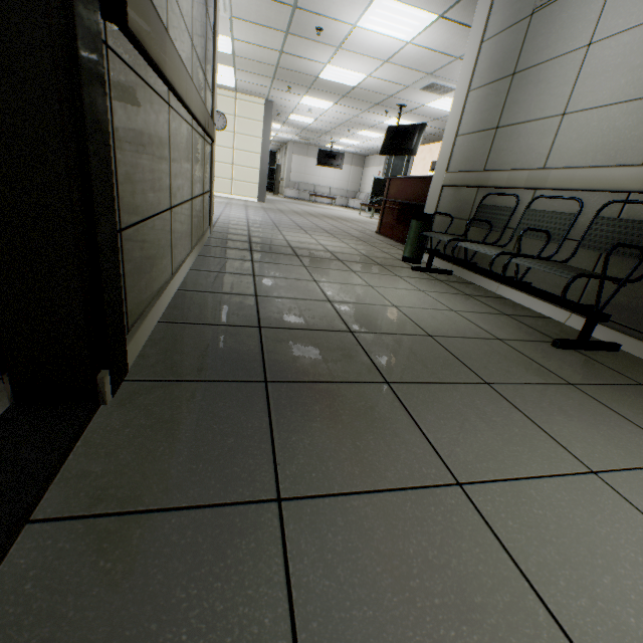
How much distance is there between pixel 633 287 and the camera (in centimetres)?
221

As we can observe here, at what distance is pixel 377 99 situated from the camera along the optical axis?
8.96 meters

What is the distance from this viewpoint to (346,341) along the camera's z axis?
1.66 meters

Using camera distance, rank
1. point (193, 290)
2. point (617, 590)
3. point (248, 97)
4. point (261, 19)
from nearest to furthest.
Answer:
point (617, 590) → point (193, 290) → point (261, 19) → point (248, 97)

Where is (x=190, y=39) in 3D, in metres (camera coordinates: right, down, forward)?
(-0.83, -1.79, 2.04)

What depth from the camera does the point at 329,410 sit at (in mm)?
1107

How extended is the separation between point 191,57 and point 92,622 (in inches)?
109

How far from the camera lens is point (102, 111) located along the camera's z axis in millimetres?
811

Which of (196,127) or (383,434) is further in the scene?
(196,127)

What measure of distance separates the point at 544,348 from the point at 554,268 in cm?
54

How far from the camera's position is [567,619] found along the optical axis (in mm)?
621

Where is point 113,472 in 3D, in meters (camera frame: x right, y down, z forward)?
(-0.49, 0.36, 0.76)

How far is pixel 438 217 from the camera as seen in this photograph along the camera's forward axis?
444 cm

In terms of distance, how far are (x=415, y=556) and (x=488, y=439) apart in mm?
556

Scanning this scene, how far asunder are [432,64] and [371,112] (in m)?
4.42

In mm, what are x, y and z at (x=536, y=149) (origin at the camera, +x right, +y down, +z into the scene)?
(2011, -1615, 3014)

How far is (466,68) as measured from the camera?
13.1 feet

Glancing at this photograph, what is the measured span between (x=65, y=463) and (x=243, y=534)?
1.53ft

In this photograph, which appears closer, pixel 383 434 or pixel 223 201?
pixel 383 434

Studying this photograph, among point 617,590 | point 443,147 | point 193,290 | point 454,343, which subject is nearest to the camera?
point 617,590

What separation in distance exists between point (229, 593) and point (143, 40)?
4.87ft

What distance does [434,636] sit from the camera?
564 millimetres

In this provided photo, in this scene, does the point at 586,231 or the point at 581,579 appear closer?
the point at 581,579
